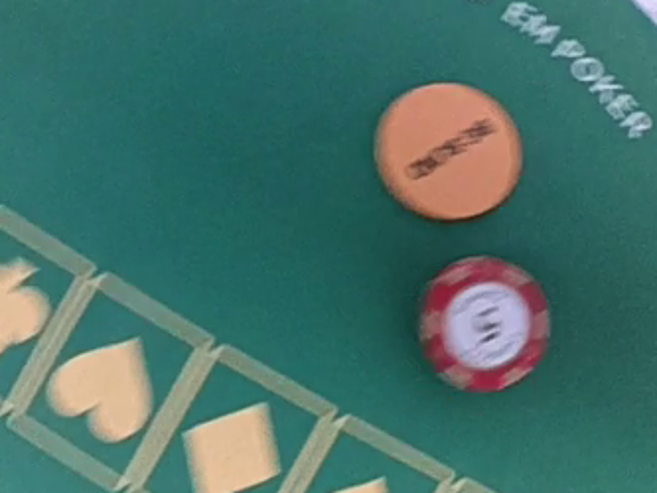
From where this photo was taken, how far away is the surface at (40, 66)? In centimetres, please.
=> Looks like 22.3 centimetres.
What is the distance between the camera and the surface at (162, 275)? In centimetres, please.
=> 21.4 centimetres or so.
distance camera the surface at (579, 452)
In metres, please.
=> 0.220 metres or so.
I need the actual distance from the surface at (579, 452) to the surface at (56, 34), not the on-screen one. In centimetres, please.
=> It's about 23.9 centimetres.
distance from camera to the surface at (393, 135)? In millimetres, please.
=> The camera is 231 millimetres from the surface at (393, 135).
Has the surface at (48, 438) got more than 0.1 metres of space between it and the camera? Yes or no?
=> Yes
